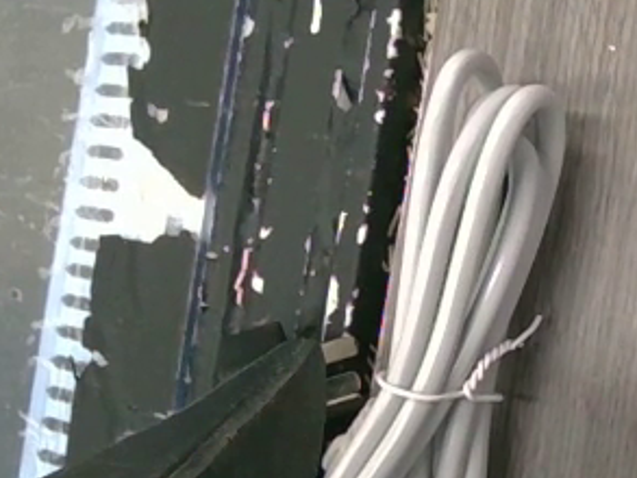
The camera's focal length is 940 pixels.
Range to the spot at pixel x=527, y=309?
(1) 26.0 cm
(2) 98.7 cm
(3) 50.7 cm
(1) 26.0 cm
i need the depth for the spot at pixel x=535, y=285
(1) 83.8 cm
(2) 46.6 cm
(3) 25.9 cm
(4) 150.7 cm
(3) 25.9 cm
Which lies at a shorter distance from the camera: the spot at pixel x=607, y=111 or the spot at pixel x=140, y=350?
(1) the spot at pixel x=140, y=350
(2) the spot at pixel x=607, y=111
(2) the spot at pixel x=607, y=111
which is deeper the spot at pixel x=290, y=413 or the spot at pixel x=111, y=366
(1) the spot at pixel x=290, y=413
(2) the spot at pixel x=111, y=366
(2) the spot at pixel x=111, y=366
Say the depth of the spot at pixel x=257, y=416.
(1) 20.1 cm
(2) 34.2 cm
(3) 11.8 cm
(3) 11.8 cm
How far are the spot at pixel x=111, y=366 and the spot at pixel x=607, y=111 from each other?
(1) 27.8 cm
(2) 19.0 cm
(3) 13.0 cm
(2) 19.0 cm
